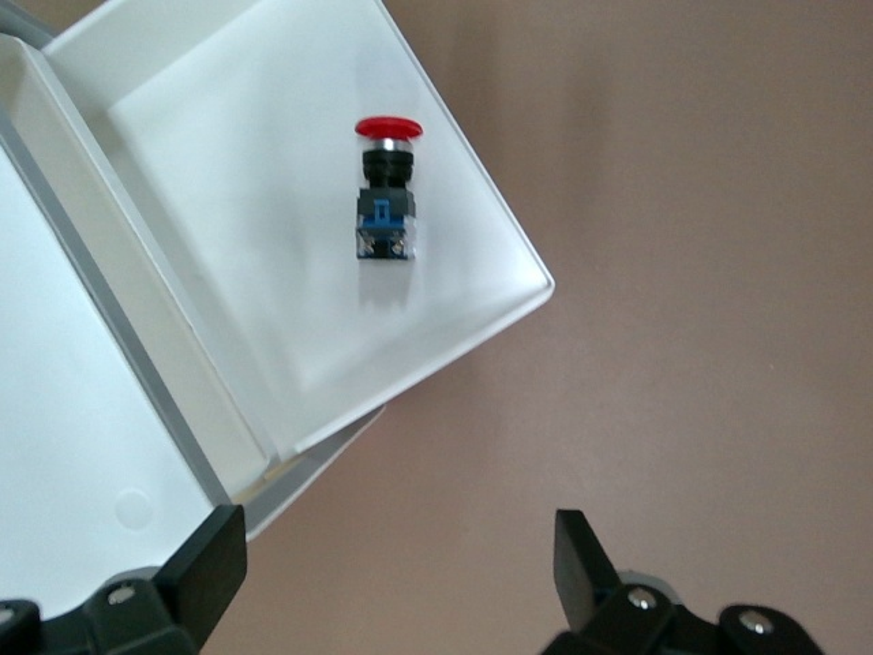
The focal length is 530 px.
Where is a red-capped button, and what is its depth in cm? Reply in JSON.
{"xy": [377, 126], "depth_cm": 29.1}
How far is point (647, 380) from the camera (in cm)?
45.2
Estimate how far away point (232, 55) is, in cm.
33.3
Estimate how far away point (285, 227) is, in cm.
33.5
